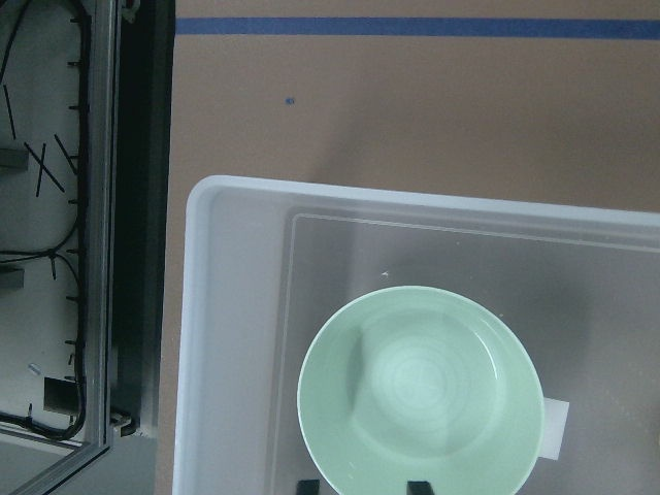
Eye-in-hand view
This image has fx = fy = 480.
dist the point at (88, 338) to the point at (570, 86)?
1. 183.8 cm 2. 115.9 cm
2. 115.9 cm
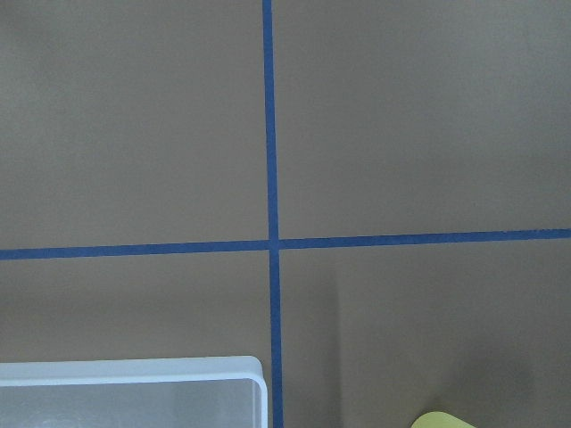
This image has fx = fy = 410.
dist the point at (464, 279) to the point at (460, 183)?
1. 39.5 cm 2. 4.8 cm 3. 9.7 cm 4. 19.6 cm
3. 9.7 cm
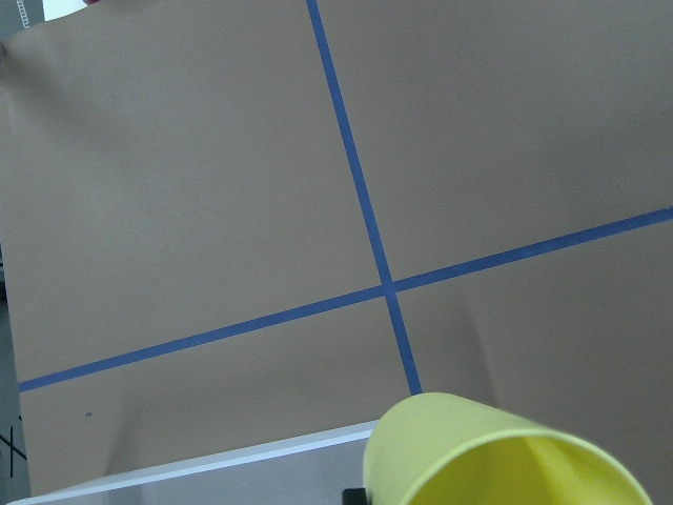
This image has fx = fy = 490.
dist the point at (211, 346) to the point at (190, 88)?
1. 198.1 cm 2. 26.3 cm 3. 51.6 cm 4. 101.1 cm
2. 26.3 cm
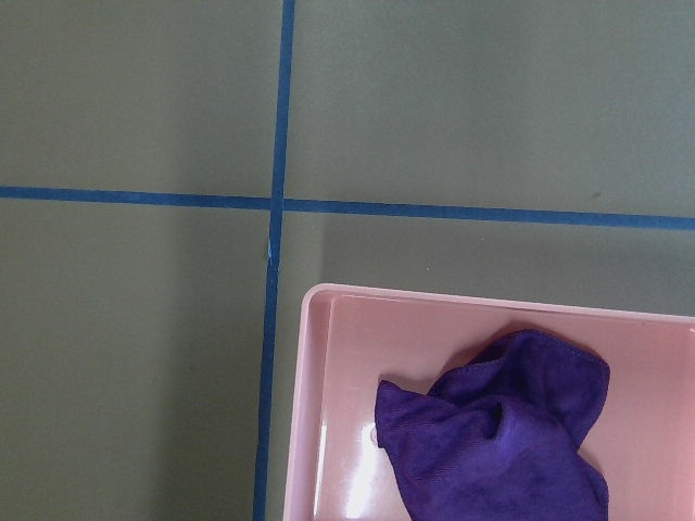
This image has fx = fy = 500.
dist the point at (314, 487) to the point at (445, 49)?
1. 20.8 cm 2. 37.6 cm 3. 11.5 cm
2. 37.6 cm
